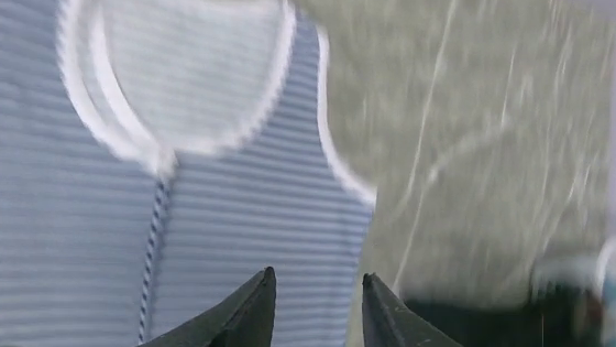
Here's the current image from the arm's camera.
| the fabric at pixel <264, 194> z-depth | 35.9 centimeters. |
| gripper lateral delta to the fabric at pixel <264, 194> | Left 5.5 centimeters. |
